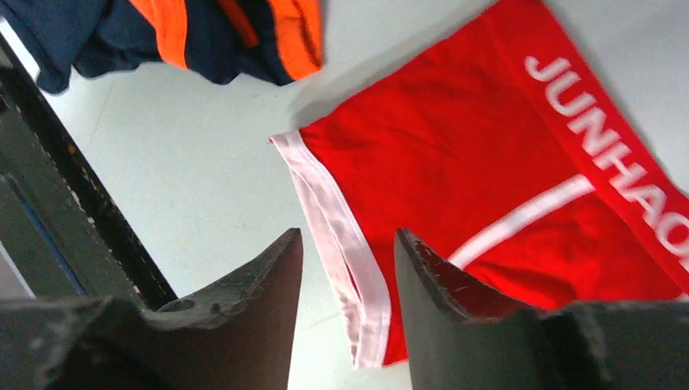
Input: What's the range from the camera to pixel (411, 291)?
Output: About 9.4 cm
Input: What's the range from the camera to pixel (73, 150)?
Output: About 35.0 cm
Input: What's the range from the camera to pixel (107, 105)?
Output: About 31.6 cm
